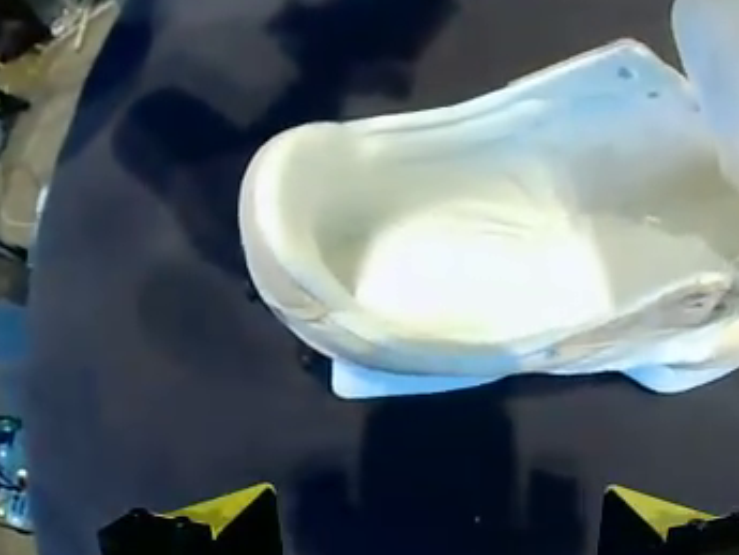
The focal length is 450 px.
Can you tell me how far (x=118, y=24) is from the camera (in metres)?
0.323

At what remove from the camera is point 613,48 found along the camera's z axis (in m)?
0.100

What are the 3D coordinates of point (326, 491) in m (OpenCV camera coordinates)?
(-0.023, 0.099, 0.195)

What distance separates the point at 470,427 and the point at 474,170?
0.368ft

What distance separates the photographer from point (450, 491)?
185 millimetres

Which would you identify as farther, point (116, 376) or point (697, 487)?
point (116, 376)

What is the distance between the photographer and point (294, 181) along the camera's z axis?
10.4 cm

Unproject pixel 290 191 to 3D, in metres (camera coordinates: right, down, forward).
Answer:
(-0.019, -0.020, 0.102)

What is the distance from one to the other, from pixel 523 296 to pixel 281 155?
125 mm

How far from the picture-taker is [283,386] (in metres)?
0.211

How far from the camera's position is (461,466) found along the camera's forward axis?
18.8 centimetres

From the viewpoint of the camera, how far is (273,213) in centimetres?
9.9

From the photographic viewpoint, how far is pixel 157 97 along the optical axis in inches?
10.97

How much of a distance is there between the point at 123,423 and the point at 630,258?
0.279 m

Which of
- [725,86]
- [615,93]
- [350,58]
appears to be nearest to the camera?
[725,86]

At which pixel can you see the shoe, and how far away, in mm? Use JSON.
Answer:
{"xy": [560, 232], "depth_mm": 187}

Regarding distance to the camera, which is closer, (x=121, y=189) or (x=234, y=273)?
(x=234, y=273)

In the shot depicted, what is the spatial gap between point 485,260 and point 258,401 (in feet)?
0.415
